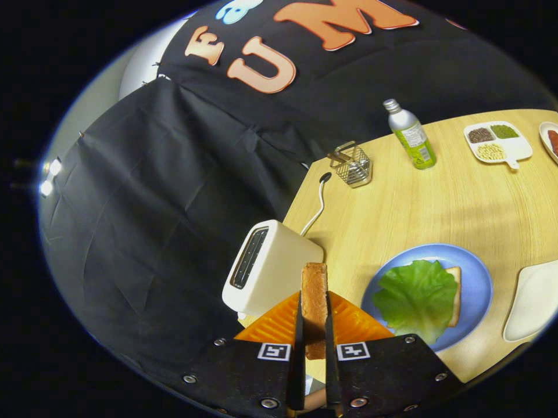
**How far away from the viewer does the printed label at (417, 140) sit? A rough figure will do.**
The z-distance from the camera to the printed label at (417, 140) is 28 centimeters.

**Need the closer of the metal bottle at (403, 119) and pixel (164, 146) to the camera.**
When the metal bottle at (403, 119) and pixel (164, 146) are compared by distance to the camera, the closer is the metal bottle at (403, 119).

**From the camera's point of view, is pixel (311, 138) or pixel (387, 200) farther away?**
Ranking pixel (387, 200) and pixel (311, 138) by depth, the farther comes out as pixel (311, 138).

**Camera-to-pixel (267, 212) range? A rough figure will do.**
The z-distance from the camera to pixel (267, 212) is 109 centimeters.

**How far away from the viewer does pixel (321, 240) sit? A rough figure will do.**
Pixel (321, 240) appears at a camera distance of 48 centimeters.

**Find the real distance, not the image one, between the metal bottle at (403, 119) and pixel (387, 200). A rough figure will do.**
Straight-line distance, the metal bottle at (403, 119) to pixel (387, 200): 21 centimeters.

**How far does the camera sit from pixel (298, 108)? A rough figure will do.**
The camera depth at pixel (298, 108) is 73 centimeters.

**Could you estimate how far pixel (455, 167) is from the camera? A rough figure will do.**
Pixel (455, 167) appears at a camera distance of 26 centimeters.

